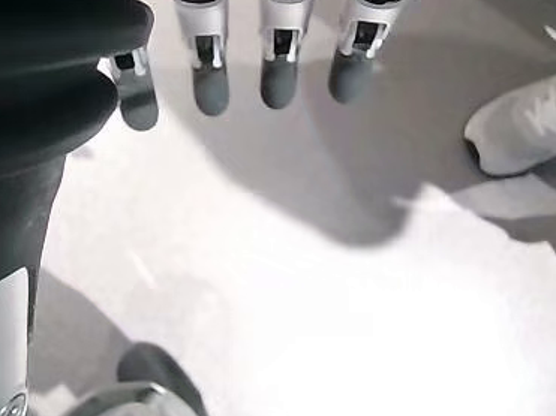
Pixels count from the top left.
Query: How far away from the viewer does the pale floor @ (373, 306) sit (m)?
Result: 0.600 metres.
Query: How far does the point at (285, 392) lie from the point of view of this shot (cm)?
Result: Around 57.0 centimetres.
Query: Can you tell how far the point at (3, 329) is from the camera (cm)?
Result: That's 6.4 centimetres.
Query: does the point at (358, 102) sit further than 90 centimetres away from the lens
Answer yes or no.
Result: No
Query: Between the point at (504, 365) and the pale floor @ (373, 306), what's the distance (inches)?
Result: Roughly 6.6 inches in a straight line.
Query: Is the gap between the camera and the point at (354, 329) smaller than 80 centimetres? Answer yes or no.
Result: Yes
